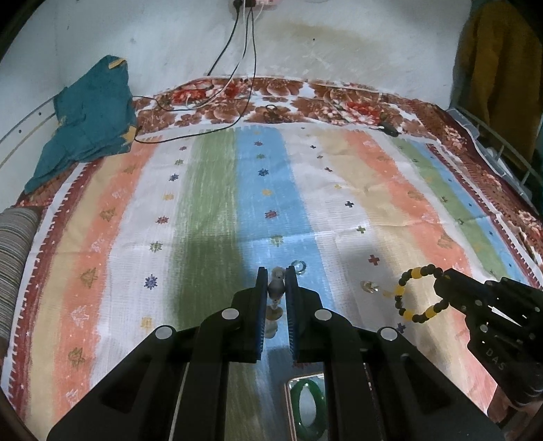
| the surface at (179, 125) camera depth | 57.9 centimetres |
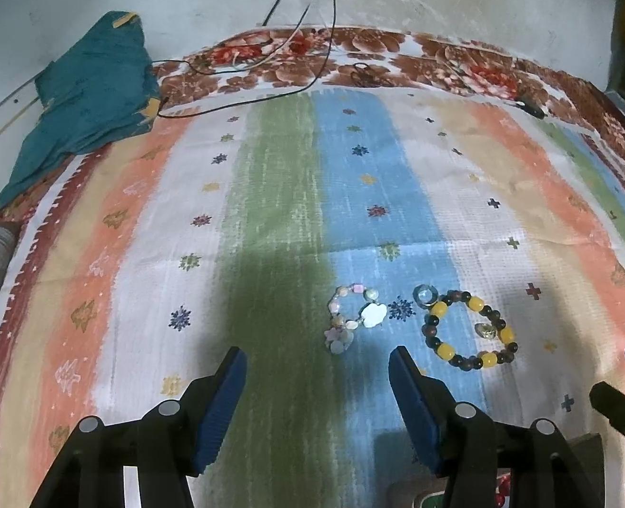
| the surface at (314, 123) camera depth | 41.9 centimetres |
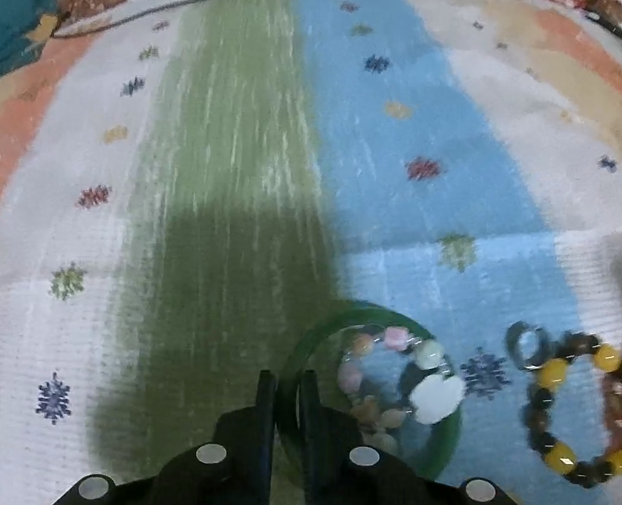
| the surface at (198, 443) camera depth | 12.3 centimetres |
